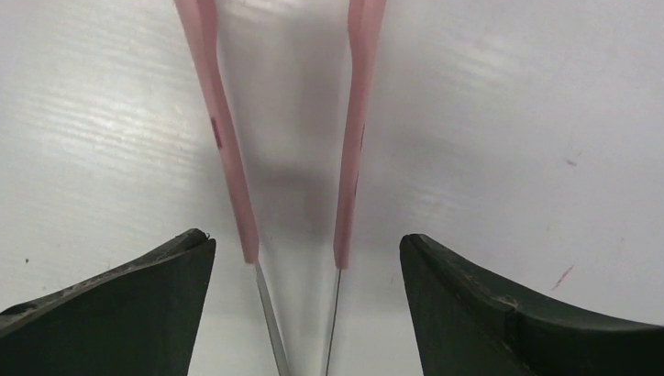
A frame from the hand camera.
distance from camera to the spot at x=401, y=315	0.215 m
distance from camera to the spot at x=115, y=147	0.164 m
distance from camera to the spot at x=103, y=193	0.171 m
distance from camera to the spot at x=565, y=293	0.223 m
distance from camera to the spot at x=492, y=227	0.203 m
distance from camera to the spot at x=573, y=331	0.055 m
